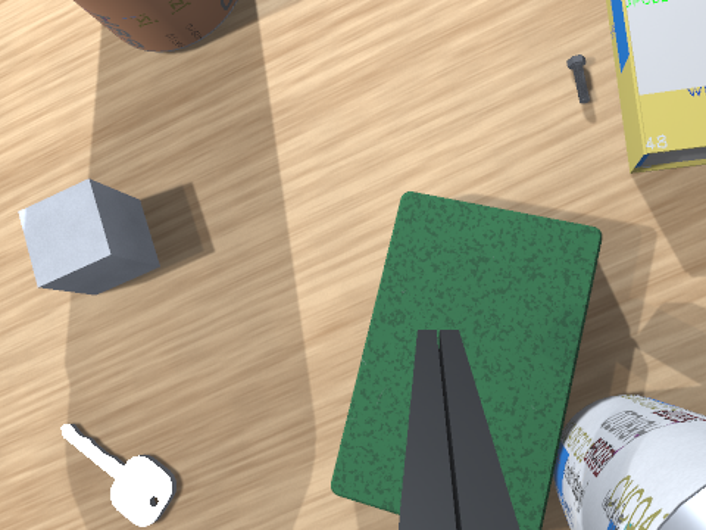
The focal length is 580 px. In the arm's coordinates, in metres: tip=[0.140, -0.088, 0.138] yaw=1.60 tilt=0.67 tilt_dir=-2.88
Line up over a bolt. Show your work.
Bolt: at (578, 75)
Going straight down, the gripper lands at: (452, 352)
Offset right in the picture ≈ 0.048 m
Offset up in the picture ≈ 0.106 m
Picture right, in the arm's axes = (cos(yaw), sin(yaw)) = (cos(1.60), sin(1.60)) = (-0.029, 1.000)
Picture up, in the arm's axes = (-sin(yaw), cos(yaw)) = (-1.000, -0.029)
Move = offset right * picture right + offset up * picture up = 0.048 * (-0.029, 1.000) + 0.106 * (-1.000, -0.029) = (-0.107, 0.045) m
Goal = tip + move = (0.140, -0.088) + (-0.107, 0.045) = (0.033, -0.043) m
Distance to move = sqrt((-0.107)^2 + 0.045^2) = 0.116 m
Lined up to begin with (within 0.02 m)? 0.116 >= 0.02, so no
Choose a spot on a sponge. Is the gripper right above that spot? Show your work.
Sponge: at (503, 326)
Going straight down, the gripper lands at: (452, 352)
Offset right in the picture ≈ 0.017 m
Offset up in the picture ≈ 0.009 m
Picture right, in the arm's axes = (cos(yaw), sin(yaw)) = (cos(1.60), sin(1.60)) = (-0.029, 1.000)
Picture up, in the arm's axes = (-sin(yaw), cos(yaw)) = (-1.000, -0.029)
Move = offset right * picture right + offset up * picture up = 0.017 * (-0.029, 1.000) + 0.009 * (-1.000, -0.029) = (-0.009, 0.017) m
Goal = tip + move = (0.140, -0.088) + (-0.009, 0.017) = (0.131, -0.071) m
Distance to move = sqrt((-0.009)^2 + 0.017^2) = 0.019 m
Lined up (within 0.02 m)? 0.019 < 0.02, so yes
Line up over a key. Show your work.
Key: at (130, 479)
Going straight down, the gripper lands at: (452, 352)
Offset right in the picture ≈ -0.133 m
Offset up in the picture ≈ -0.051 m
Picture right, in the arm's axes = (cos(yaw), sin(yaw)) = (cos(1.60), sin(1.60)) = (-0.029, 1.000)
Picture up, in the arm's axes = (-sin(yaw), cos(yaw)) = (-1.000, -0.029)
Move = offset right * picture right + offset up * picture up = -0.133 * (-0.029, 1.000) + (-0.051) * (-1.000, -0.029) = (0.055, -0.132) m
Goal = tip + move = (0.140, -0.088) + (0.055, -0.132) = (0.195, -0.220) m
Distance to move = sqrt(0.055^2 + (-0.132)^2) = 0.143 m
Lined up to begin with (within 0.02 m)? 0.143 >= 0.02, so no
